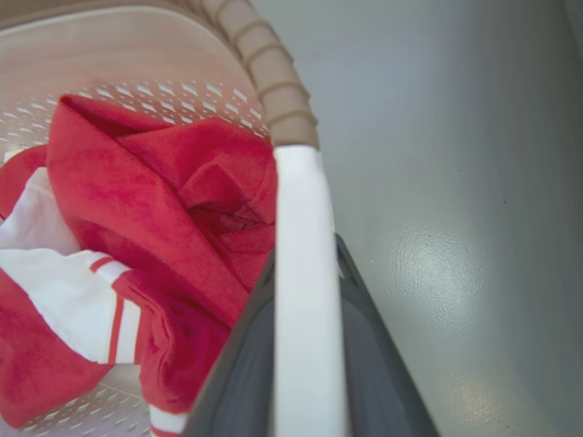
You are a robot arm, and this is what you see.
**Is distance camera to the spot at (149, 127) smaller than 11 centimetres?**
Nope

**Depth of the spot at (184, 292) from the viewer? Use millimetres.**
150

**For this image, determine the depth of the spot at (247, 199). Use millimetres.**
165

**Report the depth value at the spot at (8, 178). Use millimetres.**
198

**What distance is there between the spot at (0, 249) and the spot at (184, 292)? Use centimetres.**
10.6

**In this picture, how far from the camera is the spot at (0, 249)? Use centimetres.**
15.9

